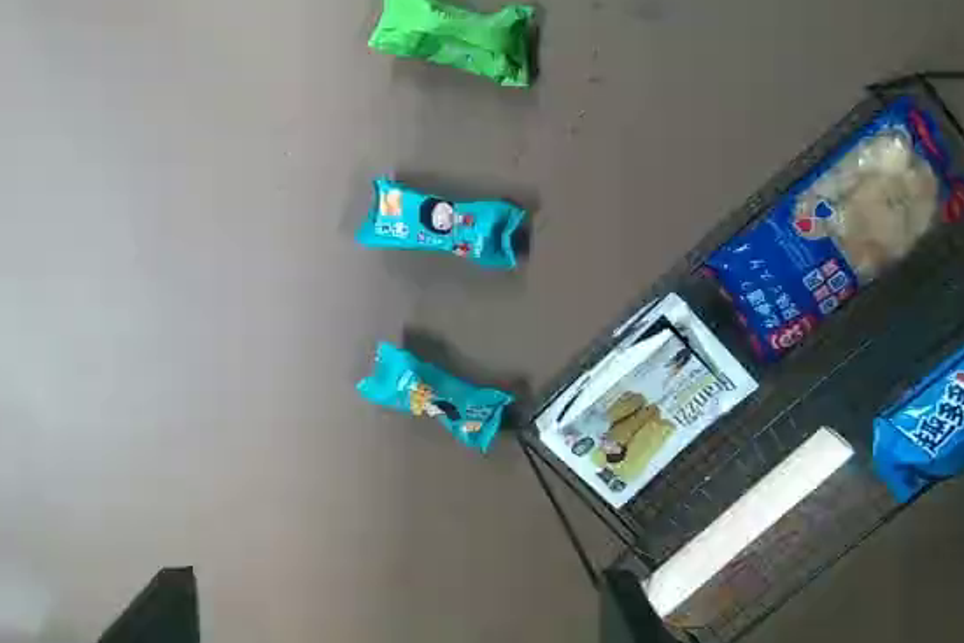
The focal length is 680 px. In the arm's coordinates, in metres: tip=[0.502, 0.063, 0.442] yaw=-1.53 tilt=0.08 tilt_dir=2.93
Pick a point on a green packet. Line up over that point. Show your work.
Green packet: at (421, 27)
Where the gripper would land: (442, 304)
Offset right in the picture ≈ -0.013 m
Offset up in the picture ≈ 0.212 m
Picture right, in the arm's axes = (cos(yaw), sin(yaw)) = (cos(-1.53), sin(-1.53)) = (0.041, -0.999)
Picture up, in the arm's axes = (-sin(yaw), cos(yaw)) = (0.999, 0.041)
Move = offset right × picture right + offset up × picture up = -0.013 × (0.041, -0.999) + 0.212 × (0.999, 0.041) = (0.211, 0.022) m
Goal = tip + move = (0.502, 0.063) + (0.211, 0.022) = (0.713, 0.085) m
Length of the move = √(0.211² + 0.022²) = 0.212 m
Lined up already (within 0.02 m)? 0.212 ≥ 0.02, so no
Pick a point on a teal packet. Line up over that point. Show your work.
Teal packet: at (409, 386)
Where the gripper would land: (442, 304)
Offset right in the picture ≈ -0.026 m
Offset up in the picture ≈ -0.061 m
Picture right, in the arm's axes = (cos(yaw), sin(yaw)) = (cos(-1.53), sin(-1.53)) = (0.041, -0.999)
Picture up, in the arm's axes = (-sin(yaw), cos(yaw)) = (0.999, 0.041)
Move = offset right × picture right + offset up × picture up = -0.026 × (0.041, -0.999) + (-0.061) × (0.999, 0.041) = (-0.062, 0.023) m
Goal = tip + move = (0.502, 0.063) + (-0.062, 0.023) = (0.440, 0.086) m
Length of the move = √((-0.062)² + 0.023²) = 0.066 m
Lined up already (within 0.02 m)? 0.066 ≥ 0.02, so no
